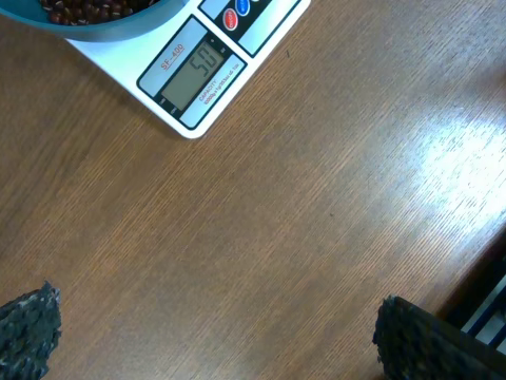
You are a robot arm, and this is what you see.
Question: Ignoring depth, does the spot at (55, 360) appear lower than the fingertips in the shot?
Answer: yes

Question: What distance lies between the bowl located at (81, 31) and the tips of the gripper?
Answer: 16.1 centimetres

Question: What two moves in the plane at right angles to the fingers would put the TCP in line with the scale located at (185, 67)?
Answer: 2.9 centimetres left / 4.2 centimetres up

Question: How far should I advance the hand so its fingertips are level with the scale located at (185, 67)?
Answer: 20.1 centimetres

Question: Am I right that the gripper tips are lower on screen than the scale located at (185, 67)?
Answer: yes

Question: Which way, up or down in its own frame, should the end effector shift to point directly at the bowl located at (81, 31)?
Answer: up

